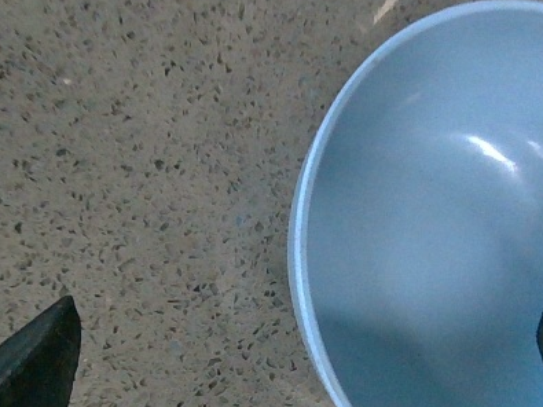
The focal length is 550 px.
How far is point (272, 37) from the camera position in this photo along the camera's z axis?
0.189m

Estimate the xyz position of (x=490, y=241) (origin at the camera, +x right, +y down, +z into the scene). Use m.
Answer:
(0.078, 0.014, 0.199)

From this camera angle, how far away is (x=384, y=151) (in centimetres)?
18.4

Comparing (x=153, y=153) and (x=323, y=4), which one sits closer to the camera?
(x=153, y=153)

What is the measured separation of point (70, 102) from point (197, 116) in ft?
0.129

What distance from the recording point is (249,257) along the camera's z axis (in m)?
0.176

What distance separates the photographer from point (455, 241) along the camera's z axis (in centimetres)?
19.6

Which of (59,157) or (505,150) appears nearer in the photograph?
(59,157)

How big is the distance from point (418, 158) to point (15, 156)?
130 mm

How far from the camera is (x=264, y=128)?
0.184 metres

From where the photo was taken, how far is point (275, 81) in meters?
0.187

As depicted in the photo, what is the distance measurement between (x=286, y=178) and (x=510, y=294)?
0.092 m

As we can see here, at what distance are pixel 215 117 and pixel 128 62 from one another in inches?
1.28

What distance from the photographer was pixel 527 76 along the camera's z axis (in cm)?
17.2

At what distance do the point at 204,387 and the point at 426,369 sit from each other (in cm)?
7.4

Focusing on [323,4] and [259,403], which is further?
[323,4]

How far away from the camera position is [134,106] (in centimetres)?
17.2

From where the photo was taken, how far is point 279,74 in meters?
0.188

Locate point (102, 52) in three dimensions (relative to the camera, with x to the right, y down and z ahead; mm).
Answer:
(-54, -48, 172)

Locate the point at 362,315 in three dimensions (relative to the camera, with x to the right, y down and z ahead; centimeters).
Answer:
(2.9, 3.6, 17.9)

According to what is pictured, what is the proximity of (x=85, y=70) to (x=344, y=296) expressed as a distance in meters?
0.109
